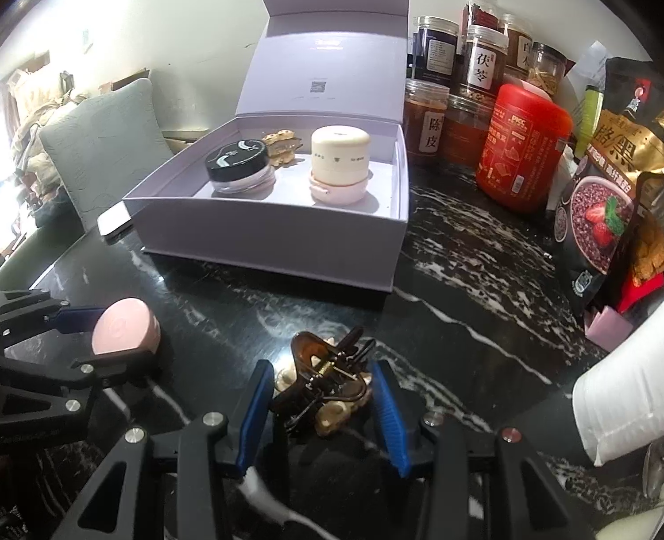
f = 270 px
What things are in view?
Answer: An open lavender box with small jars, hair clips, a red canister, clear jars, a food pouch, a white roll or cup, a cushion and black gripper arms with blue tips.
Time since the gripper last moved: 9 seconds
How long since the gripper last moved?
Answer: 9 seconds
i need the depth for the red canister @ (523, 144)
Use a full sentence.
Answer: The red canister @ (523, 144) sits 0.22 m from the camera.
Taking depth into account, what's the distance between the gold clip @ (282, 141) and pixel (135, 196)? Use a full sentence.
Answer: The gold clip @ (282, 141) and pixel (135, 196) sit about 0.18 m from each other.
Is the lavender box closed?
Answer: No, its lid is open.
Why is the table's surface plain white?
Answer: It isn't plain white; the table is black with white marble-like veins.
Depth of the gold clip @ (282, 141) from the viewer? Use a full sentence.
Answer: In this image, the depth of the gold clip @ (282, 141) is roughly 0.30 m.
